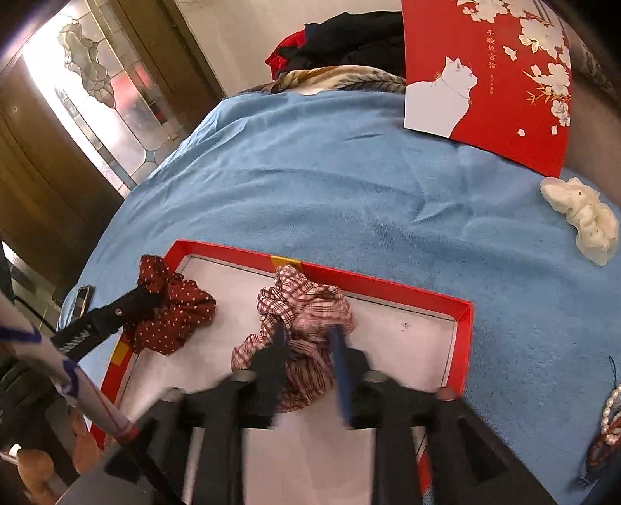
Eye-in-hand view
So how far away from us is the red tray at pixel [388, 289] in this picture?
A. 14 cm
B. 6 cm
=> A.
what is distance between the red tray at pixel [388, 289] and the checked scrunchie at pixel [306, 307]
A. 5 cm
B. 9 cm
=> A.
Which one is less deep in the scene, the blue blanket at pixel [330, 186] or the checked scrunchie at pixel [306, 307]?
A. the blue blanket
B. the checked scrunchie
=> B.
